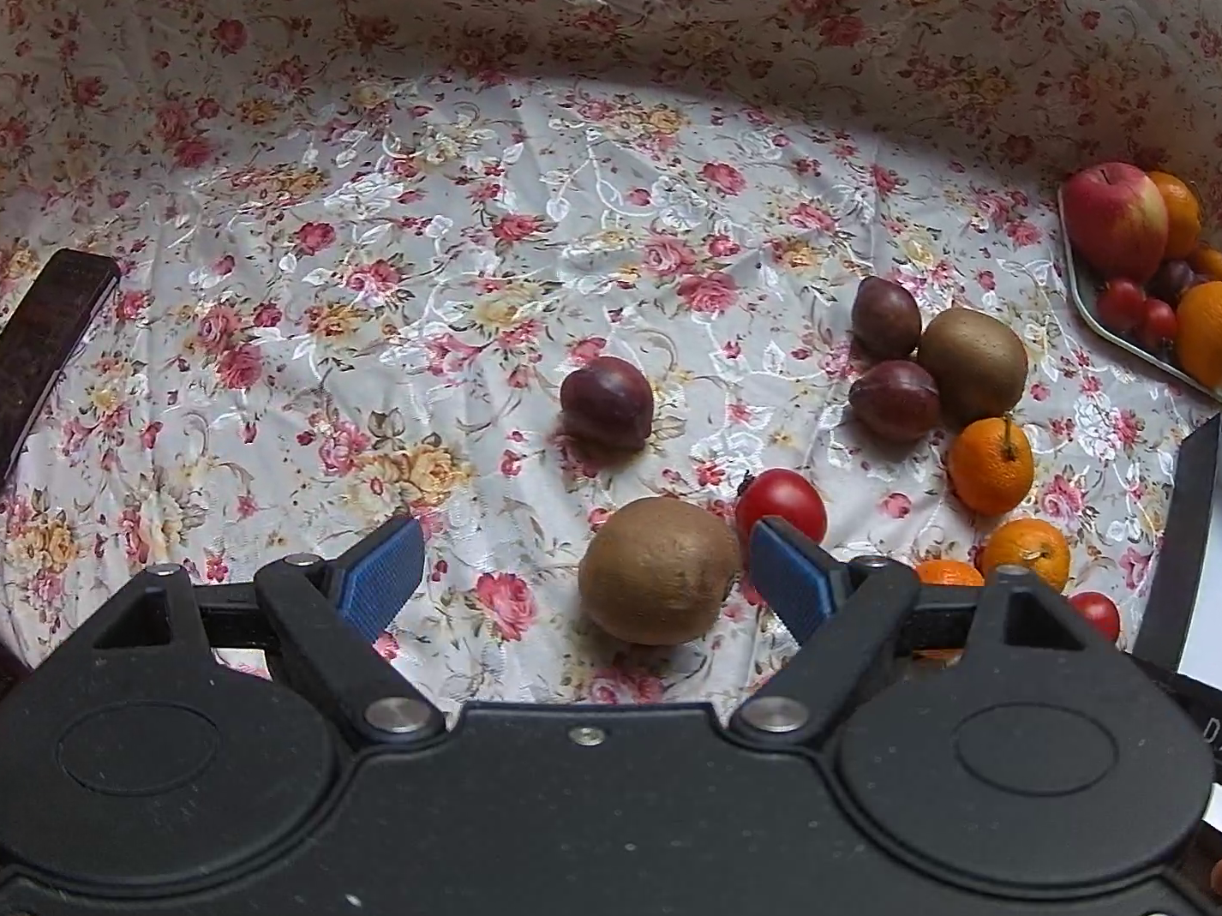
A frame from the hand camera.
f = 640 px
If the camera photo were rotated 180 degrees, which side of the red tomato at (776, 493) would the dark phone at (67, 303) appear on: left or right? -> right
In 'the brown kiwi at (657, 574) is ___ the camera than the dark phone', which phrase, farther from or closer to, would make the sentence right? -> closer to
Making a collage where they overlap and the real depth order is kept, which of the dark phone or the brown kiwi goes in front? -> the brown kiwi
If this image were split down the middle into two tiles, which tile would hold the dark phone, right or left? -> left
